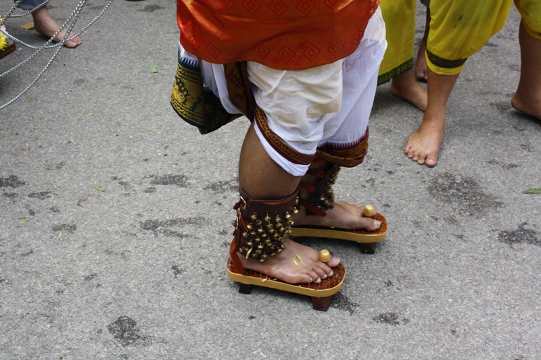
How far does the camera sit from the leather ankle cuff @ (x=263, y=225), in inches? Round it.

67 in

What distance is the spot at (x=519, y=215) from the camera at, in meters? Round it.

2.08 m

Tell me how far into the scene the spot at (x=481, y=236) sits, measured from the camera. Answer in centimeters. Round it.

200 cm

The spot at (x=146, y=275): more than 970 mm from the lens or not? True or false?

True

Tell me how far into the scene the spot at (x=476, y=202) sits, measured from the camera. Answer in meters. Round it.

2.13 m

